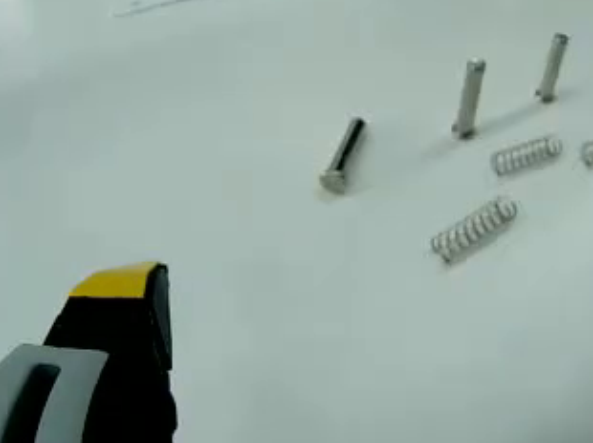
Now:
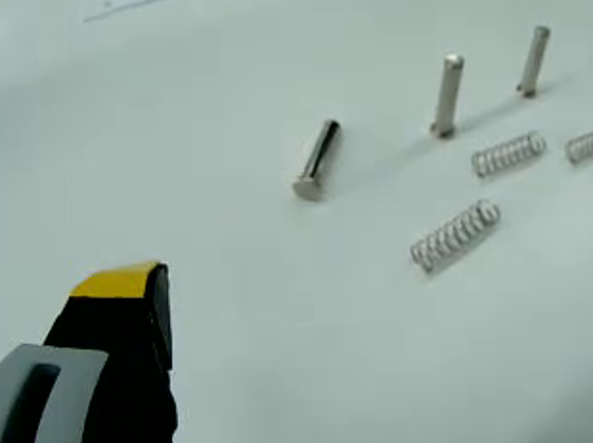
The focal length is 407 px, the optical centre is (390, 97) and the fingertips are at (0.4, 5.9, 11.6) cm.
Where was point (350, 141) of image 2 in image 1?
[376, 138]
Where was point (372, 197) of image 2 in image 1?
[393, 193]
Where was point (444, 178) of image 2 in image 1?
[464, 176]
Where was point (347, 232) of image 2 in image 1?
[367, 226]
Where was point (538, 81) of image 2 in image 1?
[556, 86]
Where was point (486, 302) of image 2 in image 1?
[501, 294]
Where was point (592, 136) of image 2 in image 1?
out of view
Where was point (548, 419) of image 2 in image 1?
[552, 418]
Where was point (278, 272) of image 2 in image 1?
[300, 261]
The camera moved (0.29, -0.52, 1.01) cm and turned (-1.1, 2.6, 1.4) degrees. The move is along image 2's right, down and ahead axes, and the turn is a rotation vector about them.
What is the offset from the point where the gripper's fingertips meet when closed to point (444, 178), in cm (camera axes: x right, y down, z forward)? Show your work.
In image 1: (464, 176)
Lens distortion: small
Without the rotation = (464, 176) rotated by (1.1, -2.6, -1.4) degrees = (447, 166)
Parallax in y = 166 − 178 = -12 px
Pixels from centre = 166 − 97 = 69 px
Depth = (focal length × move down − pixels from centre × move ahead) ÷ parallax = (407 × (-0.52) − 69 × 1.01) ÷ (-12) = (-211.64 − 69.69) ÷ (-12) = -281.33 ÷ (-12) = 23.4 cm
Right of the camera = (x − centre x) × depth ÷ focal length = (444 − 390) × 23.4 ÷ 407 = 3.1 cm
Down from the camera = (y − centre y) × depth ÷ focal length = (178 − 97) × 23.4 ÷ 407 = 4.7 cm
From the fingertips = (right, down, depth) − fingertips = (3.1, 4.7, 23.4) − (0.4, 5.9, 11.6) = (2.7, -1.2, 11.8) cm
Is that point where the fingertips would close? no
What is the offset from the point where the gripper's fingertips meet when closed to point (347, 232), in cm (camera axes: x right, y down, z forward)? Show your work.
In image 1: (367, 226)
Lens distortion: too large to triangulate
Depth by eye ≈ 20.4 cm
Right of the camera ≈ -2.3 cm
Down from the camera ≈ 7.1 cm
From the fingertips = (right, down, depth) − fingertips = (-2.3, 7.1, 20.4) − (0.4, 5.9, 11.6) = (-2.7, 1.2, 8.8) cm
Is that point where the fingertips would close? no
